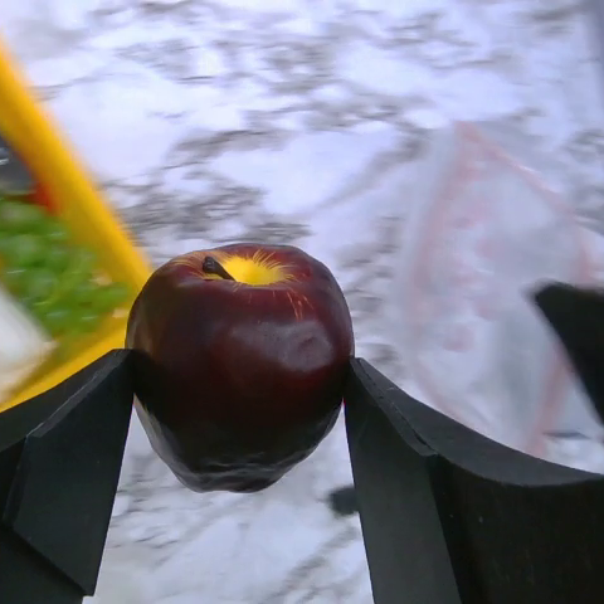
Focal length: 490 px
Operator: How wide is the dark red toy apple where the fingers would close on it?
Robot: 6.3 centimeters
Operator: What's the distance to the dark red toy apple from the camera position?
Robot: 12.4 centimeters
